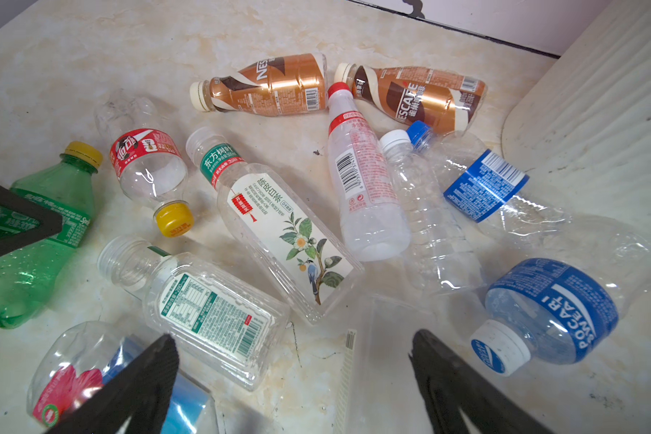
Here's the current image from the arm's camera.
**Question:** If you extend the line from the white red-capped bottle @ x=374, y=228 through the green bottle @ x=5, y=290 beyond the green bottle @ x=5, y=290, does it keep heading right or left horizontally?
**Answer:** left

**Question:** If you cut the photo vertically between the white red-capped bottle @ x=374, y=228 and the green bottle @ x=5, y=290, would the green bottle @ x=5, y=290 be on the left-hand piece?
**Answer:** yes

